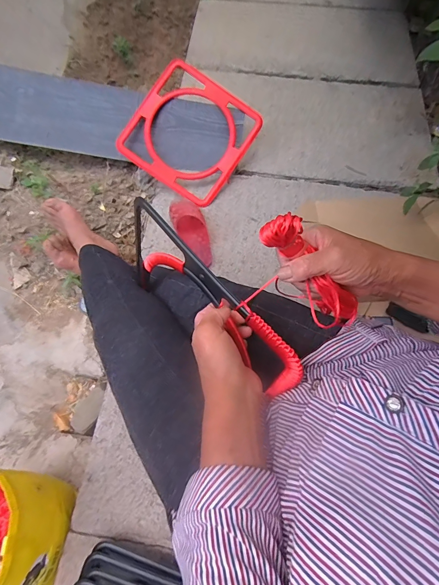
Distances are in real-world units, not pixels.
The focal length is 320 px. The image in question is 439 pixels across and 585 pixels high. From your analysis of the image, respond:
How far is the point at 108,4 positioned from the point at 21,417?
1702 millimetres

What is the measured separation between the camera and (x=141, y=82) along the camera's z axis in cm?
124.6

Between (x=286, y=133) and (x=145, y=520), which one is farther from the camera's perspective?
(x=286, y=133)

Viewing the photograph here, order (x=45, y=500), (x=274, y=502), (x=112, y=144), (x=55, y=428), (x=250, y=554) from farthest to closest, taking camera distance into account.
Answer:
(x=112, y=144) → (x=55, y=428) → (x=45, y=500) → (x=274, y=502) → (x=250, y=554)

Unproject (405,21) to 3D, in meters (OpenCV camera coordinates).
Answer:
(0.713, -1.041, 1.233)

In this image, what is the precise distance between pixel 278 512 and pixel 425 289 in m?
0.257

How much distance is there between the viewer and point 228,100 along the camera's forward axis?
951 millimetres

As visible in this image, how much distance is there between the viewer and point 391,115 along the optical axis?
106.3 cm

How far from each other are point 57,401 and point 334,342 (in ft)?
2.667

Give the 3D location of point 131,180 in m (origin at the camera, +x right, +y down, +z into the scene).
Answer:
(-0.287, -0.364, 1.047)

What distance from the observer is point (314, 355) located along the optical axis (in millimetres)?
379

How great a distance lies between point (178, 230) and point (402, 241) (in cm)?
64.0

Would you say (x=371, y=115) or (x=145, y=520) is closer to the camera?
(x=145, y=520)

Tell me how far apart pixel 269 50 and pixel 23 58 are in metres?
0.939

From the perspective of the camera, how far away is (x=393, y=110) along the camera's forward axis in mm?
1075

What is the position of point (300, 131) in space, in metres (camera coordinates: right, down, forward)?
(0.268, -0.536, 1.065)

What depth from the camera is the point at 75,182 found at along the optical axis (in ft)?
3.281

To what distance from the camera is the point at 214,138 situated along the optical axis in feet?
3.244

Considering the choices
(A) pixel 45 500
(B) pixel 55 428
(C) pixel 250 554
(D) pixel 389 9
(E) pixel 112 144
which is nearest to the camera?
(C) pixel 250 554

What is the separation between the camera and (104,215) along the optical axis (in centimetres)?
94.7

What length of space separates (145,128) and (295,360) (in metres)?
0.890

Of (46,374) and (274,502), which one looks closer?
(274,502)

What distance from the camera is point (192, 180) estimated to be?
0.966m
